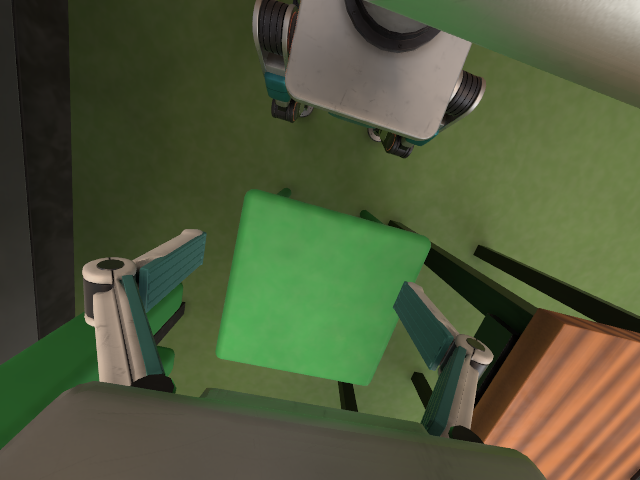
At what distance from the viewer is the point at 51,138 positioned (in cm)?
36.6

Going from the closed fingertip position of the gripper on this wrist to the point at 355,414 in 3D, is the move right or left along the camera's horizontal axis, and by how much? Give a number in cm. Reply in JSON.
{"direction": "right", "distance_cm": 1.8}

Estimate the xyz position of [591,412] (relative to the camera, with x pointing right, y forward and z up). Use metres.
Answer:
(0.434, 0.373, -0.276)

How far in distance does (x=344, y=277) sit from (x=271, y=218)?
0.234 meters

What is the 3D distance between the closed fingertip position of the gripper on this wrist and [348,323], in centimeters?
51.7

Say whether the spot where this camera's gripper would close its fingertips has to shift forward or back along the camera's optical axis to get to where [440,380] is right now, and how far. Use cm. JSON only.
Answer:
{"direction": "back", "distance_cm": 6.2}

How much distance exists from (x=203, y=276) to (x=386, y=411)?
1346 mm

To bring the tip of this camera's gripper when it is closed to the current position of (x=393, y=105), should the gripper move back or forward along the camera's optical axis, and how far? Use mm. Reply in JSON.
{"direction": "forward", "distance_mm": 261}

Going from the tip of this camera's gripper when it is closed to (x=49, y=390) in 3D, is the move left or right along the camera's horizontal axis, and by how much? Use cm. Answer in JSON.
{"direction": "left", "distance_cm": 14.9}

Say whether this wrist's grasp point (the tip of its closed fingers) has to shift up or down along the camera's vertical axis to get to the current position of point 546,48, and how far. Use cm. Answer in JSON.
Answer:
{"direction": "up", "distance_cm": 6.7}

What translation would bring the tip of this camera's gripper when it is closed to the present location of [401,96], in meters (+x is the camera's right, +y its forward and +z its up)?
(0.159, 0.257, 0.286)

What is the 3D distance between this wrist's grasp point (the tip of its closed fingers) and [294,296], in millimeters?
456

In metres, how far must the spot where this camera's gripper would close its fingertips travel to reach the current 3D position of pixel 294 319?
0.498

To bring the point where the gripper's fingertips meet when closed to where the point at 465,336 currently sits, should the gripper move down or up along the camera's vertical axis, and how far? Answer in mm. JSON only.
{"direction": "down", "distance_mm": 28}

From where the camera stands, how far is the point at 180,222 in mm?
1038

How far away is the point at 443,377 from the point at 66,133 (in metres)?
0.601

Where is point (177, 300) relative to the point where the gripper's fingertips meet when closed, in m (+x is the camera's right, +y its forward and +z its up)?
(-0.151, 0.093, -0.045)

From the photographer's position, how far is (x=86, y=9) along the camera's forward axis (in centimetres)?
80.5

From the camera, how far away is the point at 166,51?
84.9cm

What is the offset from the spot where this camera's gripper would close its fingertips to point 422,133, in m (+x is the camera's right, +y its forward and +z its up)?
(0.207, 0.277, 0.228)
